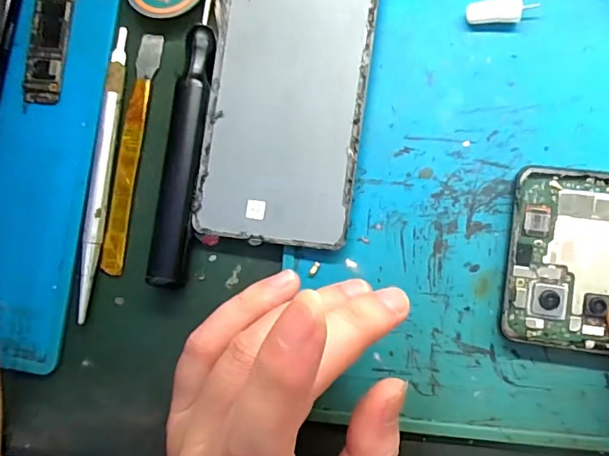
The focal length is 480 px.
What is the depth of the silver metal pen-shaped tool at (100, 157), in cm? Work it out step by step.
Edges: (122, 26), (79, 325)
Actual size across the view ≈ 14.7 cm
Size in pixels = √((122 − 79)² + (325 − 26)²) = 302 px
Distance = focal length × actual size ÷ size in pixels = 480 × 14.7 ÷ 302 = 23.4 cm
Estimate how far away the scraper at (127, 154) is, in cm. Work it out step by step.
Edges: (151, 34), (109, 276)
Actual size across the view ≈ 12.0 cm
Size in pixels = √((151 − 109)² + (276 − 34)²) = 246 px
Distance = focal length × actual size ÷ size in pixels = 480 × 12.0 ÷ 246 = 23.4 cm
